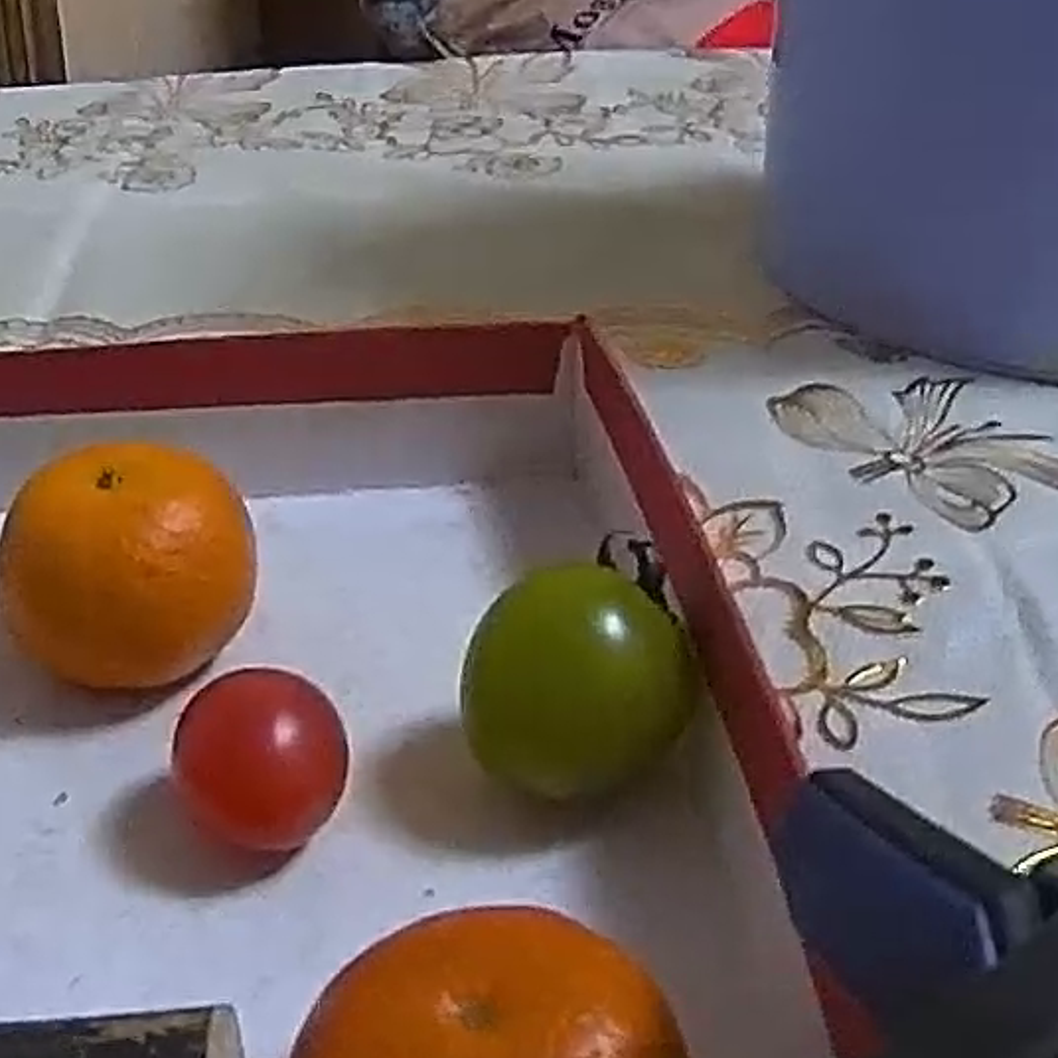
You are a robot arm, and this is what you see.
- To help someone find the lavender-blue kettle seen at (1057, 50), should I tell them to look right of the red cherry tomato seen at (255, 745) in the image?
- yes
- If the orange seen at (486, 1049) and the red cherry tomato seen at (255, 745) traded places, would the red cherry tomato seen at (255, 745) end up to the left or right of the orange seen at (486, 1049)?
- right
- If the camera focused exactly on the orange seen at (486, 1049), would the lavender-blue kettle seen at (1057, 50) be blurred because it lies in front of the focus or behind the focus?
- behind the focus
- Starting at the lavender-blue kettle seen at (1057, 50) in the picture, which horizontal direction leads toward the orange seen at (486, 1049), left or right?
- left
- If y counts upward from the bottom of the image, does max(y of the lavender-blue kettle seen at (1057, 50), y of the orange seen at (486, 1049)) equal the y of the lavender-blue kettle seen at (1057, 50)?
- yes
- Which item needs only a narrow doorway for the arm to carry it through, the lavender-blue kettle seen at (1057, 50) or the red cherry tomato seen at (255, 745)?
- the red cherry tomato
